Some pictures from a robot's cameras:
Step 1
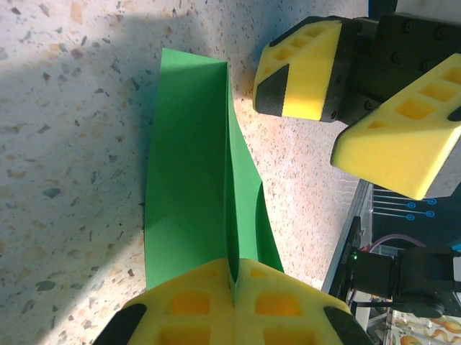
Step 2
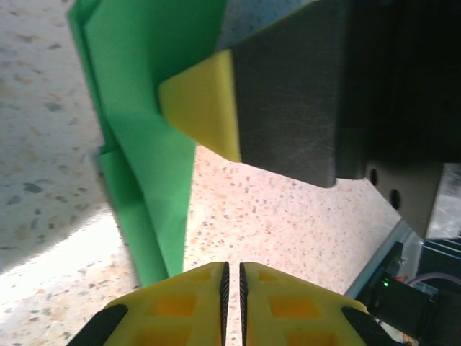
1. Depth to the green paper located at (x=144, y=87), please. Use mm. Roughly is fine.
105 mm
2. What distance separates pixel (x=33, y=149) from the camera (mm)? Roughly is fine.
86 mm
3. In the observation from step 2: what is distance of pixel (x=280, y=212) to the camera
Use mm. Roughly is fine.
193 mm
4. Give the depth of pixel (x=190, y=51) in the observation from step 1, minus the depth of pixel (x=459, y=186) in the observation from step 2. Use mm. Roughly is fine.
52 mm
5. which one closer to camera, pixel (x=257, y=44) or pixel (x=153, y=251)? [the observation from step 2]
pixel (x=257, y=44)
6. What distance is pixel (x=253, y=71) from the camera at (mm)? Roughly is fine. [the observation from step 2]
80 mm
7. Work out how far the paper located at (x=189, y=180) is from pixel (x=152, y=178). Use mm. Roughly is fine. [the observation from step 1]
16 mm
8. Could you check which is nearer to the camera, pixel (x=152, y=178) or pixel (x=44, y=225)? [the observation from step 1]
pixel (x=44, y=225)
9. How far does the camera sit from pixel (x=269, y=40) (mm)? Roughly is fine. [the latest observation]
75 mm
